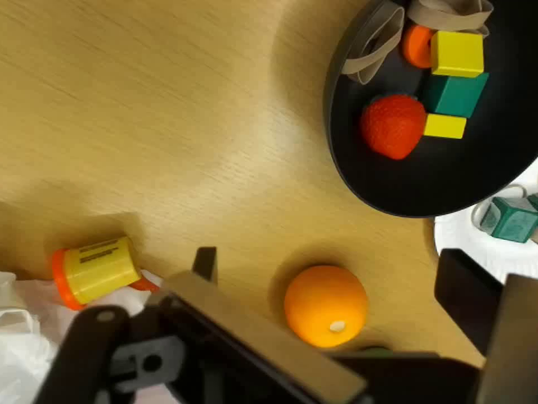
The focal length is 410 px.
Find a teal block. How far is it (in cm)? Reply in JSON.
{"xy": [452, 93], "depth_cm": 30.7}
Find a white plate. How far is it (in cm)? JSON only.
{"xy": [507, 257], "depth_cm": 42.0}
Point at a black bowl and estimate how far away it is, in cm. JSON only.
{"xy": [454, 171], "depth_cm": 33.5}
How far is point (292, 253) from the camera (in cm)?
39.1
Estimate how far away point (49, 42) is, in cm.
27.6
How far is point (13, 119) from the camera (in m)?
0.30
